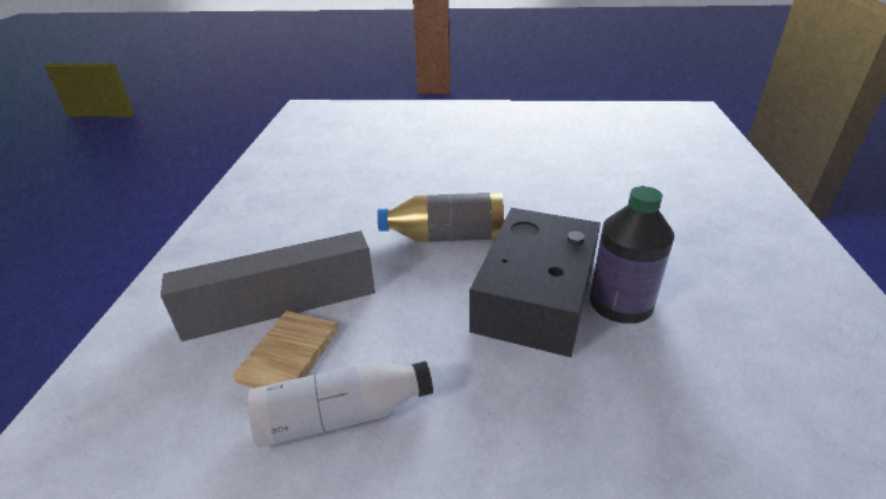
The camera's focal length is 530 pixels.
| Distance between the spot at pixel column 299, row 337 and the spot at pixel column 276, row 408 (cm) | 12 |
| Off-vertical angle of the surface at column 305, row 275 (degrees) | 0 |
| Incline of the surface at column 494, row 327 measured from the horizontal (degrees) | 90 |
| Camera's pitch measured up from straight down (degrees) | 54 |
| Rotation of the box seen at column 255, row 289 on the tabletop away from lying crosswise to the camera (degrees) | 20 |
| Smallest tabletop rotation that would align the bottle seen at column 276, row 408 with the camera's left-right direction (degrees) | 15 |
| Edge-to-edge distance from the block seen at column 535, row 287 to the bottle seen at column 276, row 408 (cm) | 8 |
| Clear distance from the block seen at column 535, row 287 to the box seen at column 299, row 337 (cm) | 14 |
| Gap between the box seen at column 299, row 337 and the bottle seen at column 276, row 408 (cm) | 1 |
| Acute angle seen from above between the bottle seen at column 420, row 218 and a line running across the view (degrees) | 1 |
